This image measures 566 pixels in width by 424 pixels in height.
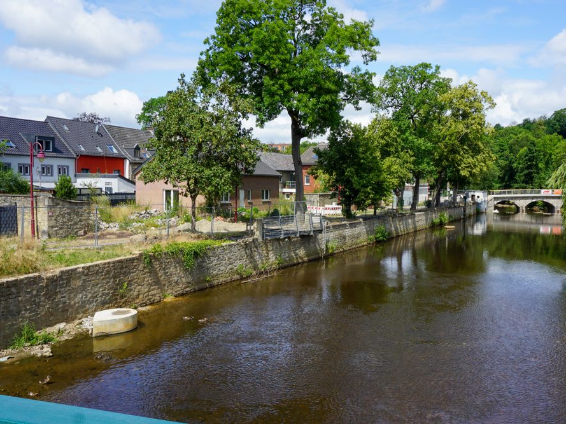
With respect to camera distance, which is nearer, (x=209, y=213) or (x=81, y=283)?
(x=81, y=283)

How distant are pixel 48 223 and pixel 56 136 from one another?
92.7 ft

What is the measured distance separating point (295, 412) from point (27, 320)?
8172 mm

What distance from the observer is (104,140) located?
49300 mm

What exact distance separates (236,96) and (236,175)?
12.5 ft

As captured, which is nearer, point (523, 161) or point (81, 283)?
point (81, 283)

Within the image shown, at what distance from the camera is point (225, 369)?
1205 cm

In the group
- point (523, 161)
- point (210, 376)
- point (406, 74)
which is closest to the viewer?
point (210, 376)

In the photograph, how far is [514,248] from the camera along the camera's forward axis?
33424mm

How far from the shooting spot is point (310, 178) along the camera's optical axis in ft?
196

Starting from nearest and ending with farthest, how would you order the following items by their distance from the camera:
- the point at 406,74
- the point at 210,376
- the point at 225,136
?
the point at 210,376 < the point at 225,136 < the point at 406,74

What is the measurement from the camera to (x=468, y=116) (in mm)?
45341

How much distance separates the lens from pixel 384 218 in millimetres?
36828

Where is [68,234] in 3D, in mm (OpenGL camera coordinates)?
(-9721, -1038, -20556)

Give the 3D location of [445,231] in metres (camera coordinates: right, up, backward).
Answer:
(16.19, -1.89, -44.50)

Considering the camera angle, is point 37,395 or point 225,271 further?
point 225,271

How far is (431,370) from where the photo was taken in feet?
39.5

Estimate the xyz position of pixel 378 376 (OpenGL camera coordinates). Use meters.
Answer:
(2.48, -4.29, -11.68)

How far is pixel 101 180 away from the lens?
132 feet

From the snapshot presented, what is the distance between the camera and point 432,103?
134 ft

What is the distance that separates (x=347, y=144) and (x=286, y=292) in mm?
16527

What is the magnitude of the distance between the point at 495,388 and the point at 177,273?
12008 millimetres

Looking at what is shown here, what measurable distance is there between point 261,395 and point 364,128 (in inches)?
1105
